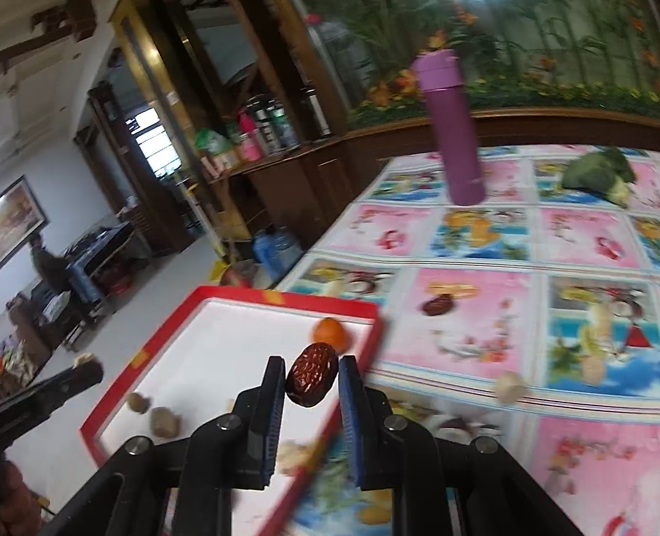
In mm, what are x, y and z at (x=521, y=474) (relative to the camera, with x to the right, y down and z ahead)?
(51, 51, 52)

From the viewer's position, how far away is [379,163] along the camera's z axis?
1.427m

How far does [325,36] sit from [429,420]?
158.8 cm

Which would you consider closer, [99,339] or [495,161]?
[495,161]

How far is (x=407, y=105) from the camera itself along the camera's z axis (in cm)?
120.3

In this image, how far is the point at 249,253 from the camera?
2.306m

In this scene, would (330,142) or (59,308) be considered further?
(59,308)

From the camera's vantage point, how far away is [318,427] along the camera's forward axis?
208 millimetres

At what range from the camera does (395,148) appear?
4.340ft

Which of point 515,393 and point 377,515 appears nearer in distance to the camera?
point 377,515

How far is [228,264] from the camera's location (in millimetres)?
2385

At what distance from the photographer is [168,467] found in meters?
0.059

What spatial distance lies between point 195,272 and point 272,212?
4.487 ft

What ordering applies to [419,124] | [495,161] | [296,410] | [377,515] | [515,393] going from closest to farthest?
[377,515], [515,393], [296,410], [495,161], [419,124]

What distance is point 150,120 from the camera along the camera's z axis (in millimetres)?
4341

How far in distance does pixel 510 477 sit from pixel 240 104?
2292mm

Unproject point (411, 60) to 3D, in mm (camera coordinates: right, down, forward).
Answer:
(370, -912, 1060)

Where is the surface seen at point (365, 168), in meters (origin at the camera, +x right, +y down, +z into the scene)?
(0.184, -0.514, 1.488)

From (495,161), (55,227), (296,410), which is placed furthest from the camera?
(55,227)

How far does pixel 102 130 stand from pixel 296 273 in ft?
13.002

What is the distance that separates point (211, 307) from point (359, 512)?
12.65 inches

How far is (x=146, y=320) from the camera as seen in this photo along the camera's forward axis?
7.590 feet

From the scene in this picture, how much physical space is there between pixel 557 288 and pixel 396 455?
0.859 ft
